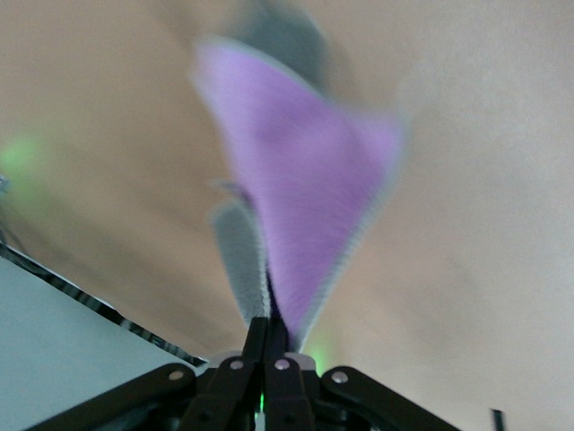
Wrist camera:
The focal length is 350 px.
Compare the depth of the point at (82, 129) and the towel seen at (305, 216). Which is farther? The point at (82, 129).
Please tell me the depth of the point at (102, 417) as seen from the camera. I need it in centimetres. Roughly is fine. 9 cm.
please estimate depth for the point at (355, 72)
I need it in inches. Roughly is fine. 15 in.
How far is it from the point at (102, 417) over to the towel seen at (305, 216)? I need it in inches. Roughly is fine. 5 in.
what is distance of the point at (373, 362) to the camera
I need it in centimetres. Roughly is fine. 82 cm.
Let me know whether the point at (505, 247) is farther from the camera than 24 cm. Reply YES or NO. YES.
